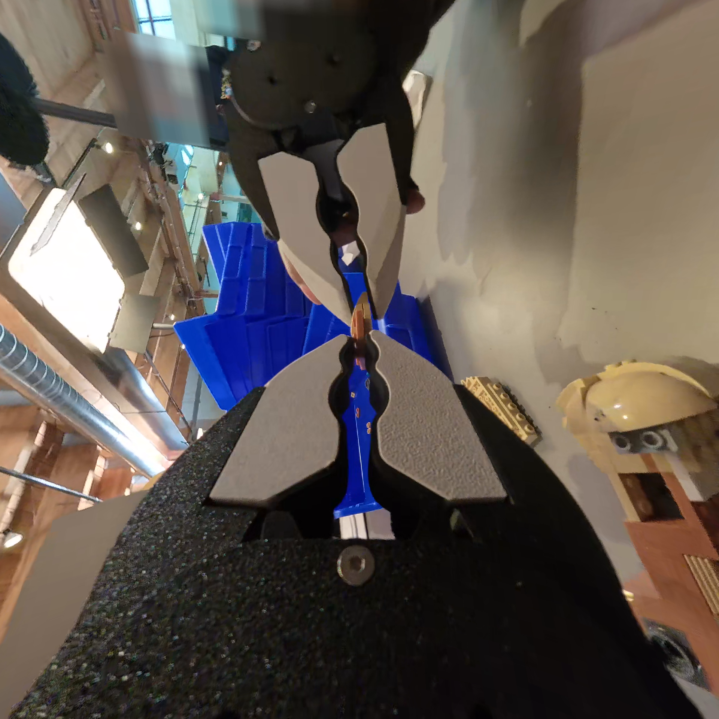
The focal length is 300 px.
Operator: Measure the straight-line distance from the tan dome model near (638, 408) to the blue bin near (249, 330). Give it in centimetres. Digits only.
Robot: 39.7
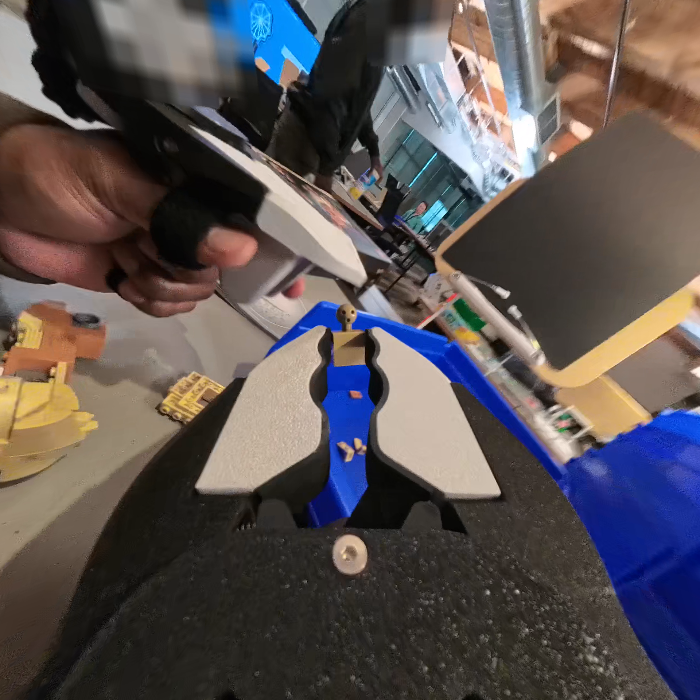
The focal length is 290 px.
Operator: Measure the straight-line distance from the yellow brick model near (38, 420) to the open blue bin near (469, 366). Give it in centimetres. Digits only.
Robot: 41.1
